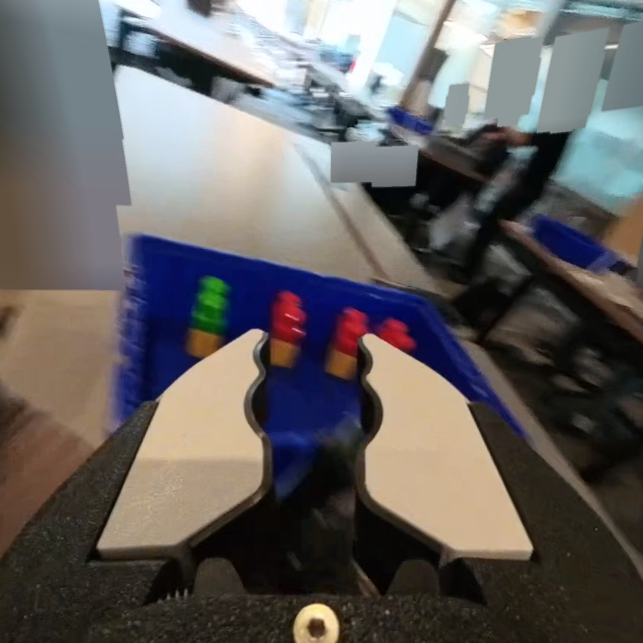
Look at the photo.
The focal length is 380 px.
Input: Let me check the distance from the orange block at (285, 355) to the blue bin at (448, 353).
Output: Approximately 22 cm.
Input: Let me check the distance from the point at (315, 190) to the point at (539, 419).
Output: Approximately 188 cm.
Input: Let me check the distance from the point at (165, 255) to the point at (343, 490).
Output: Approximately 35 cm.
Input: Let me check the distance from the point at (173, 404) to the point at (577, 4).
Output: Approximately 650 cm.
Input: I want to know how far the orange block at (285, 355) is from the camera.
Output: Approximately 49 cm.
Input: Can you tell me whether the blue bin at (448, 353) or the point at (343, 490) is closer to the camera?
Output: The point at (343, 490).
Input: Distance from camera to the point at (165, 255): does it exceed 20 cm?
Output: Yes.
Input: Which is the closer of the two, the point at (173, 404) or the point at (577, 4)?
Output: The point at (173, 404).
